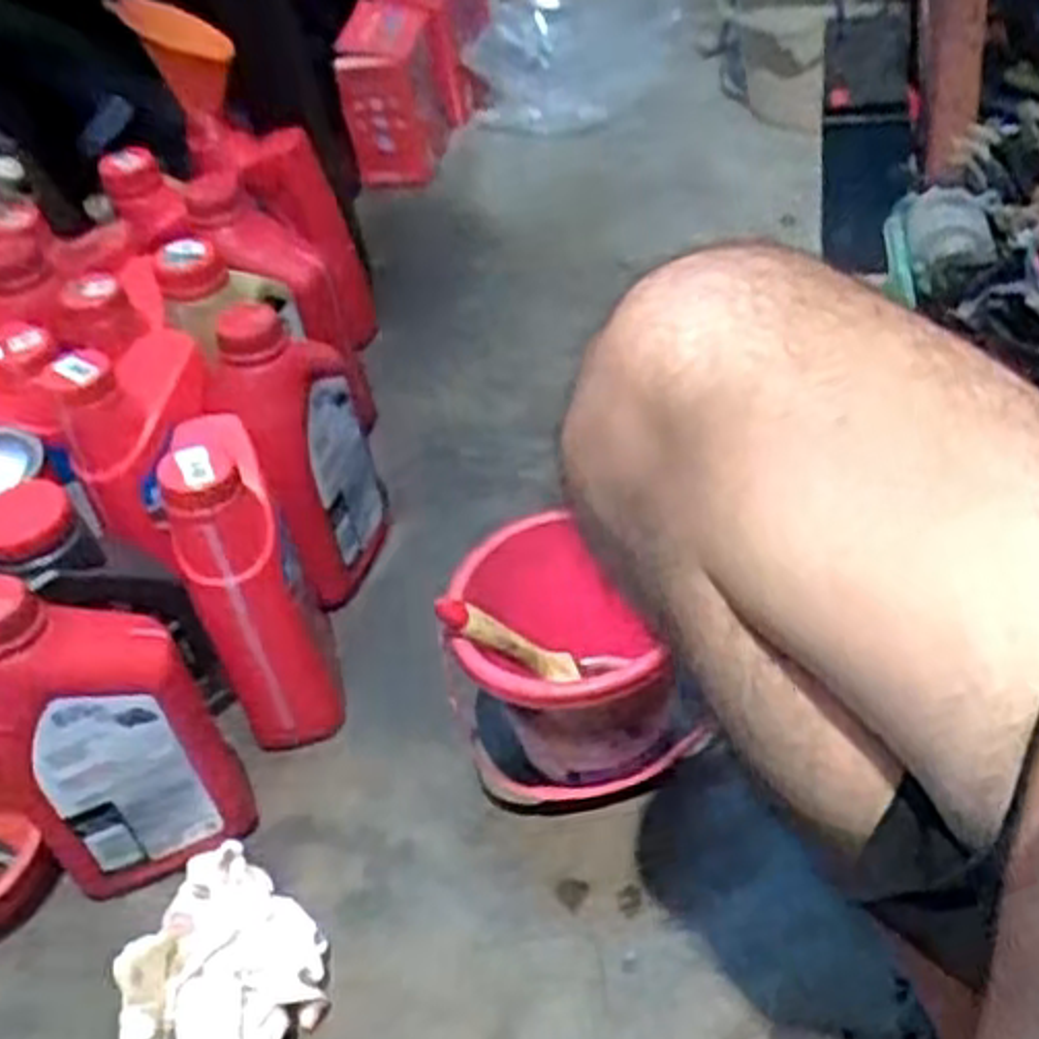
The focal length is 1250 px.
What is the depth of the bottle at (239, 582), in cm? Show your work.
Opposite edges: (177, 425), (314, 743)
Real size ≈ 22.2 cm
Size in the image = √((314 − 177)² + (743 − 425)²) = 346 px
Distance = focal length × real size / size in the image = 1250 × 22.2 / 346 = 80.2 cm
